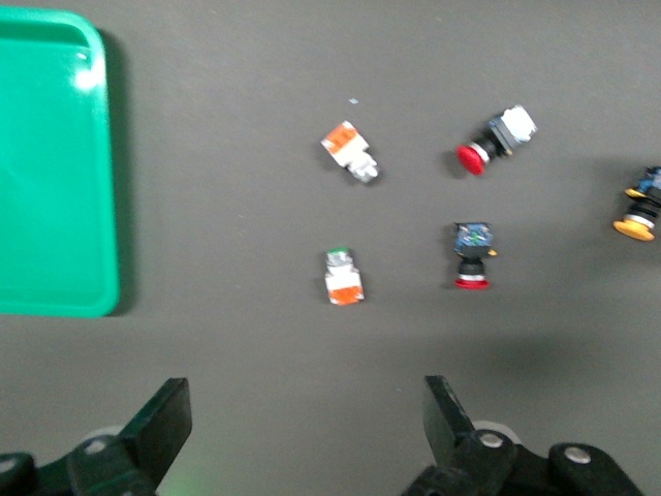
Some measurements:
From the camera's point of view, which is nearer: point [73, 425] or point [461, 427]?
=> point [461, 427]
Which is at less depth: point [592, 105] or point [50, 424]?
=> point [592, 105]
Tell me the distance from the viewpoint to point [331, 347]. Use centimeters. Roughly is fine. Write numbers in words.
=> fifty-one centimetres
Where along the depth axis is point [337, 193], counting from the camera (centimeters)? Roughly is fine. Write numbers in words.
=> forty-seven centimetres
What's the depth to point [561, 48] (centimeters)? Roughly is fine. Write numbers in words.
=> forty-three centimetres
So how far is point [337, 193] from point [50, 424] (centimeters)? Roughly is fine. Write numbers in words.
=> forty-nine centimetres
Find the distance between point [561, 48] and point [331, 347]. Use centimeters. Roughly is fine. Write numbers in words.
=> forty-three centimetres
